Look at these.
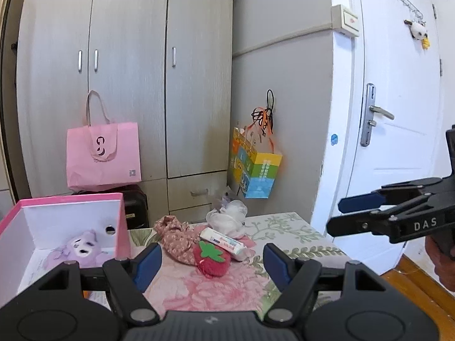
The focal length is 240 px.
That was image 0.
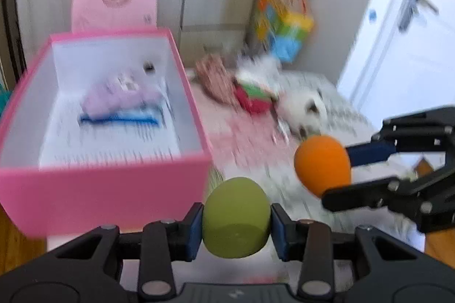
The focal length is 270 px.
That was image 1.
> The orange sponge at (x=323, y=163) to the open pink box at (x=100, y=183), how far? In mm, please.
172 mm
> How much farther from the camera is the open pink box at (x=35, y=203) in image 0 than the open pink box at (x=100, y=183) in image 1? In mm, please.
133 mm
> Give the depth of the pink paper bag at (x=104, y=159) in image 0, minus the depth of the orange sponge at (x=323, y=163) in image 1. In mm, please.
703 mm
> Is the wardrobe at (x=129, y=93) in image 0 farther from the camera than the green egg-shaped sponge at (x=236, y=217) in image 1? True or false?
True
